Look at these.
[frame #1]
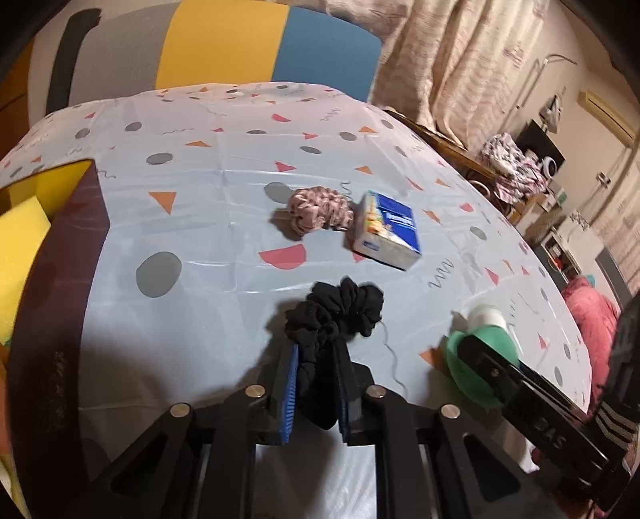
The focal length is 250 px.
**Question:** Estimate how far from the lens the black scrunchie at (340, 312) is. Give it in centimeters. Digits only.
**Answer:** 12.9

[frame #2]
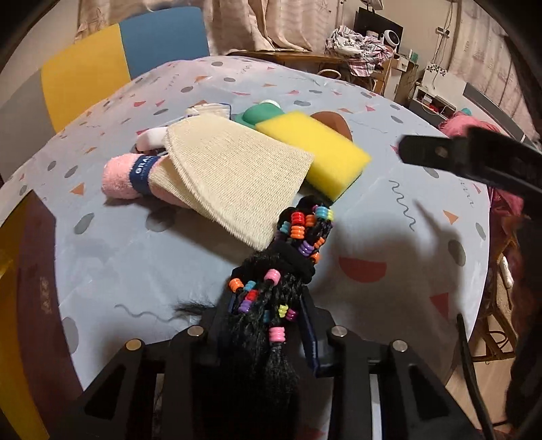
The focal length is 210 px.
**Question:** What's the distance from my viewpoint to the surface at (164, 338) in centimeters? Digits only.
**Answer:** 10.8

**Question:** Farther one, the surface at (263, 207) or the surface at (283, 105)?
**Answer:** surface at (283, 105)

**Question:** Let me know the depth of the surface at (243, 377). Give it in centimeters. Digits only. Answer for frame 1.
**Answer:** 11.1

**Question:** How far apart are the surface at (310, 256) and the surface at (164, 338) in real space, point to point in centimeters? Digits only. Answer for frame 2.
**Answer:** 10.4

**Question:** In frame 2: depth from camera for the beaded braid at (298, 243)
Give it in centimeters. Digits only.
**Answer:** 11.8

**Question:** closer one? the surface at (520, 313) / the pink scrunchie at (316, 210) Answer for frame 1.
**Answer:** pink scrunchie at (316, 210)

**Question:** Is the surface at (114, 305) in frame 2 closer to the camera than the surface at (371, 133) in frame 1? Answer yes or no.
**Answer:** Yes.

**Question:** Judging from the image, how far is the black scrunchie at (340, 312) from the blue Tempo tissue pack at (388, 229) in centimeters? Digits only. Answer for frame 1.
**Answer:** 9.9

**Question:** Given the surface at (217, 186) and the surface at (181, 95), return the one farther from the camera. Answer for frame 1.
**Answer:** surface at (181, 95)

